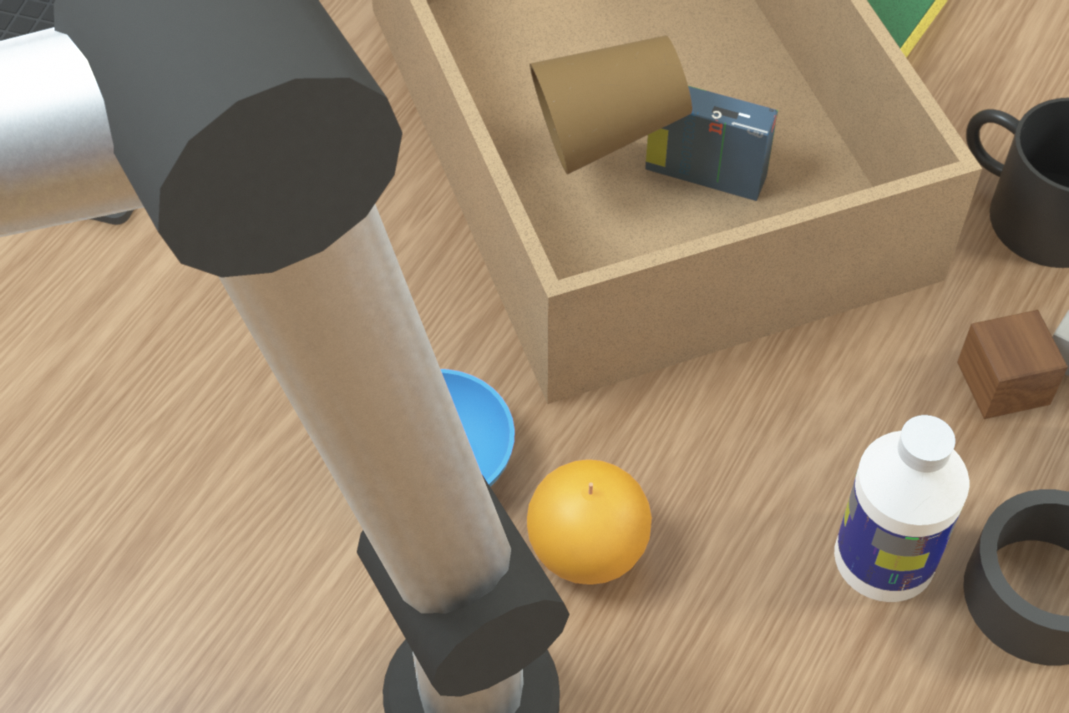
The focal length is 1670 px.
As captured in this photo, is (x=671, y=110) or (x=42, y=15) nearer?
(x=671, y=110)

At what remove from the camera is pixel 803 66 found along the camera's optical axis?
50.45 inches

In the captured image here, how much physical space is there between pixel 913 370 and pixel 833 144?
205mm

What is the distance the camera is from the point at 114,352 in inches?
45.10

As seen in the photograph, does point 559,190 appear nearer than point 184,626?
No

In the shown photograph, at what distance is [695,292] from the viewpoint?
107.6 centimetres

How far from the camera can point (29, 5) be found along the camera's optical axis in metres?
1.320

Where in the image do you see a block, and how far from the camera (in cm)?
[1011, 364], 108.0 cm

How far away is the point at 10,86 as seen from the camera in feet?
1.654

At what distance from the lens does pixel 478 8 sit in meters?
1.330

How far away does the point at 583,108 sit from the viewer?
43.61 inches

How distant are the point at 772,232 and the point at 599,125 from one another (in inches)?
5.70

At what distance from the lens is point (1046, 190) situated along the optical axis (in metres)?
1.129

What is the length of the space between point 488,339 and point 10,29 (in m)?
0.476

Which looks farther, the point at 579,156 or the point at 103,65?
the point at 579,156

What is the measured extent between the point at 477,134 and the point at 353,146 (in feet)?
1.993

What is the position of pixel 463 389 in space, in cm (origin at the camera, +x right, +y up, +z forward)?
(-4.6, -2.2, 109.8)

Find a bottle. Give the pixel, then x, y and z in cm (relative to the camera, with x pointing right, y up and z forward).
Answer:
[902,511], at (21.1, -8.9, 95.4)

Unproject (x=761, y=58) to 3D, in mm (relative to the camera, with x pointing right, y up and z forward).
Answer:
(177, 233, 1298)
